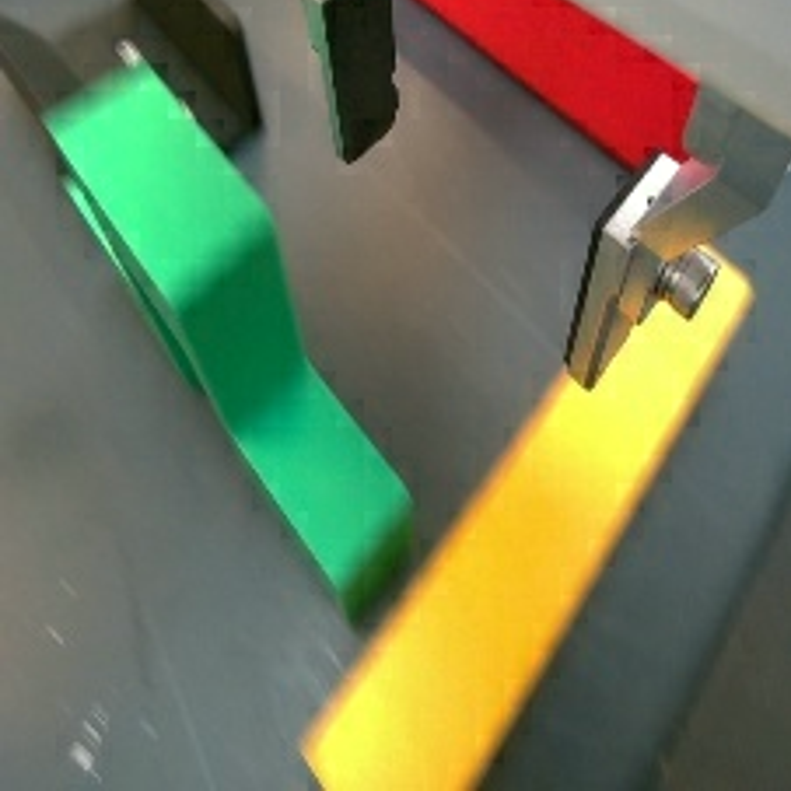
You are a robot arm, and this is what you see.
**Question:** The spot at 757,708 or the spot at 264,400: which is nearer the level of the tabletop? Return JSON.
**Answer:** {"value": "spot at 757,708"}

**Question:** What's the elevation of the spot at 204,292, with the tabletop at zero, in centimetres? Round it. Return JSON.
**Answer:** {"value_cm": 9}

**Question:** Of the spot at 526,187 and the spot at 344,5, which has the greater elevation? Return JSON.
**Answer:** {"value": "spot at 344,5"}

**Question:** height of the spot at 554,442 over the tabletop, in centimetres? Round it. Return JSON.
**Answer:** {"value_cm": 4}

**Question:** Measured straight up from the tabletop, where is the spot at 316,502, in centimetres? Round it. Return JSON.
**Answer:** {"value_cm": 4}

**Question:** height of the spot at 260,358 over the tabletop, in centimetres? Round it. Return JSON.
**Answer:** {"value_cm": 6}

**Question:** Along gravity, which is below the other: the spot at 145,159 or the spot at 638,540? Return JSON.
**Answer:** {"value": "spot at 638,540"}

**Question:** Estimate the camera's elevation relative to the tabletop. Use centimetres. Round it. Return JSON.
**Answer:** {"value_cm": 21}

